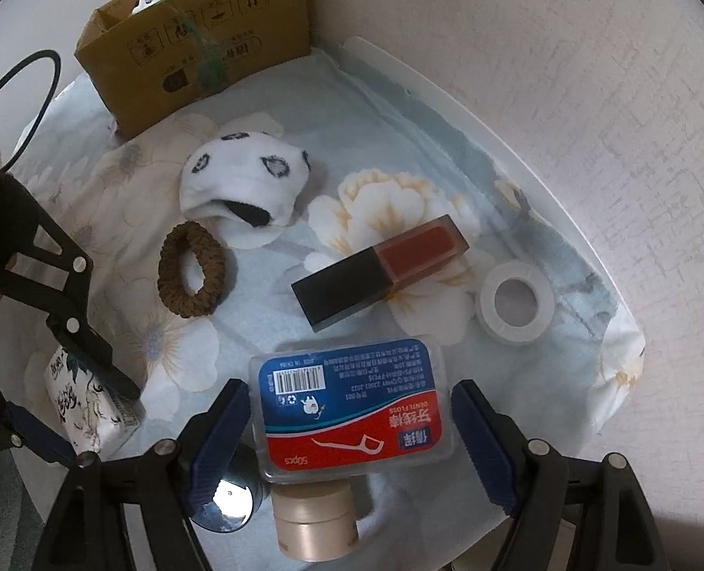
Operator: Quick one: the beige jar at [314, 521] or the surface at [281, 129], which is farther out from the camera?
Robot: surface at [281, 129]
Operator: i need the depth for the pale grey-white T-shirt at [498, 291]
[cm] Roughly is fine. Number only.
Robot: Pale grey-white T-shirt not found
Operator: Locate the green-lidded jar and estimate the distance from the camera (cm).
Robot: No green-lidded jar visible
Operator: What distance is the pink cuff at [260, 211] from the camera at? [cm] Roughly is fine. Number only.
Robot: Not visible
